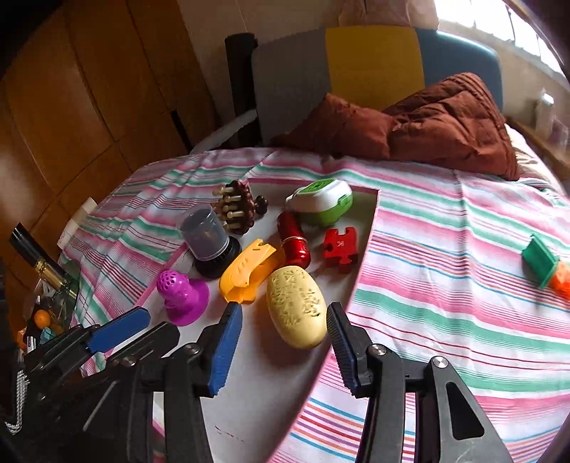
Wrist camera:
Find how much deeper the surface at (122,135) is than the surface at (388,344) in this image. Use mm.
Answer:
597 millimeters
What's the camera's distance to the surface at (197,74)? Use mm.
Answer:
1008 millimeters
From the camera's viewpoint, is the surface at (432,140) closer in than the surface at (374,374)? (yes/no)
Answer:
no
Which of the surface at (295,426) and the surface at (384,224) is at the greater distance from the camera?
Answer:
the surface at (384,224)
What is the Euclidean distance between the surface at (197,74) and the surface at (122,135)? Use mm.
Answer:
682 millimeters
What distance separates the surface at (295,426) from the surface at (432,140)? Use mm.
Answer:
409 millimeters
